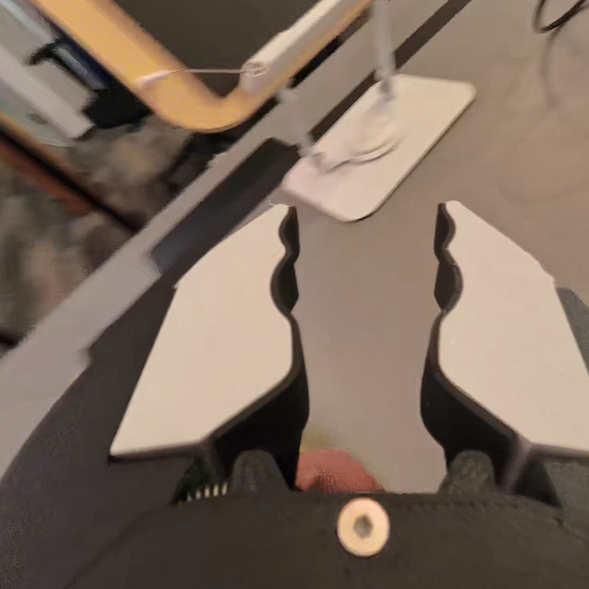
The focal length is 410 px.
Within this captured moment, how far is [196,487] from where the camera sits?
0.230ft

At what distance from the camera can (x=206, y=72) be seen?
33.4cm

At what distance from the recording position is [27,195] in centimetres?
363.1

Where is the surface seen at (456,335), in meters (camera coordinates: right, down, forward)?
(0.031, 0.008, 0.076)

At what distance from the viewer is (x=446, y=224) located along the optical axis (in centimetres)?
10.7

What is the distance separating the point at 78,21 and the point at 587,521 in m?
0.439

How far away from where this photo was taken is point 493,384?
0.222ft

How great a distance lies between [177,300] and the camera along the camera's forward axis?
9.5 centimetres

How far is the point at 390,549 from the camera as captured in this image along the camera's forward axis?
0.050 meters

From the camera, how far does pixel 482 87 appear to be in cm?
42.6

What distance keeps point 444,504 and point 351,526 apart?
0.039 feet

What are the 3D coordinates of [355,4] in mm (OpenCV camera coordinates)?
(55, -263, 339)

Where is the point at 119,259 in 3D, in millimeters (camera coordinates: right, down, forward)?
(-254, -59, 674)

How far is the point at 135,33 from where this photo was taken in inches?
13.40
